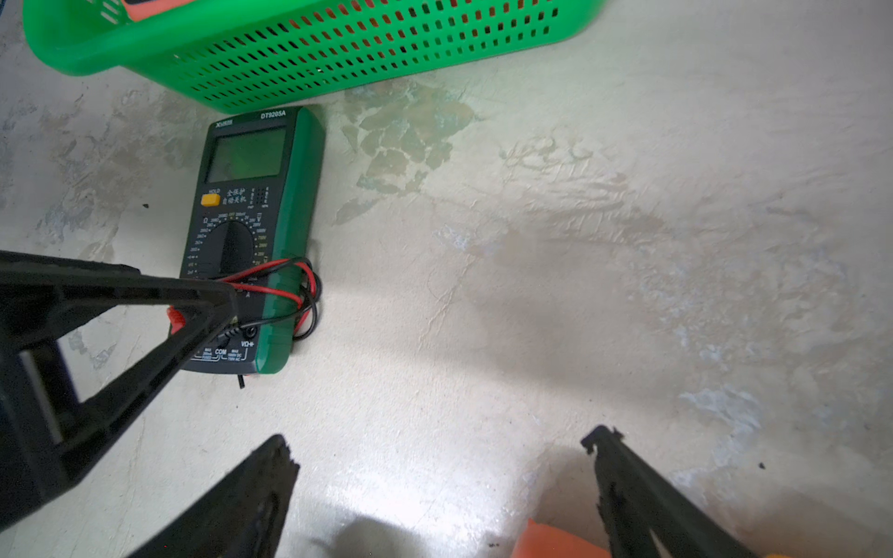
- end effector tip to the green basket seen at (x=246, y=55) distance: 0.241 m
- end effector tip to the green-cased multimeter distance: 0.214 m
